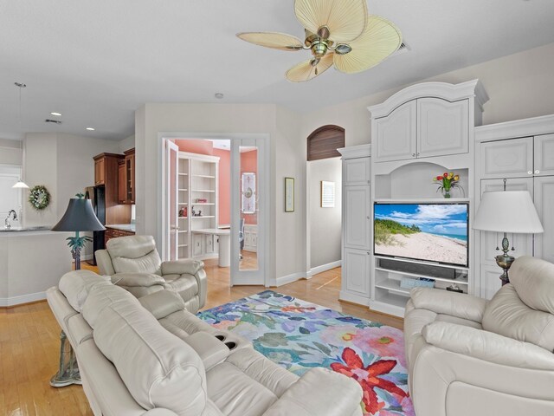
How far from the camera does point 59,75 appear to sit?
3.65m

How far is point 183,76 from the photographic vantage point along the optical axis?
12.1 feet

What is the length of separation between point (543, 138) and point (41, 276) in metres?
6.16

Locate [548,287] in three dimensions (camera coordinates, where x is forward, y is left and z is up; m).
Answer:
(1.61, -1.49, -0.43)

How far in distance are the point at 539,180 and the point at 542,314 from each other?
168 centimetres

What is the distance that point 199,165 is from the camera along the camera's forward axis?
271 inches

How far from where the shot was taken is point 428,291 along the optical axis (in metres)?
2.49

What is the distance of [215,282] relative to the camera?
494cm

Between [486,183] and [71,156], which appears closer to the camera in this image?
[486,183]

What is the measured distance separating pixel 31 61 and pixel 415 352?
4573mm

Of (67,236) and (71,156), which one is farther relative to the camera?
(71,156)

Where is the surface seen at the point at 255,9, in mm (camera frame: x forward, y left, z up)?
(2426, 175, 1633)

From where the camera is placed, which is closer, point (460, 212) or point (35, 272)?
point (460, 212)

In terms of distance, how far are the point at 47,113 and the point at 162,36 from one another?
3.80m

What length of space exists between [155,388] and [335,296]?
3.73m

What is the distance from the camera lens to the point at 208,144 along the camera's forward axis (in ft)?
22.4

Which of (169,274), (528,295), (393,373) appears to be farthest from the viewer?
(169,274)

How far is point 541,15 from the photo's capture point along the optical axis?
2.50 m

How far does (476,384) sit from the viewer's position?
1.46m

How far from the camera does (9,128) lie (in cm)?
601

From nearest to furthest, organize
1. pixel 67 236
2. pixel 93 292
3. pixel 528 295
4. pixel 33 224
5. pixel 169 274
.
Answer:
pixel 93 292 < pixel 528 295 < pixel 169 274 < pixel 67 236 < pixel 33 224

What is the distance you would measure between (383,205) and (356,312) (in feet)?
4.52

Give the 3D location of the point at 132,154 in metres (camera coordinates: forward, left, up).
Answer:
(5.90, 2.91, 1.07)
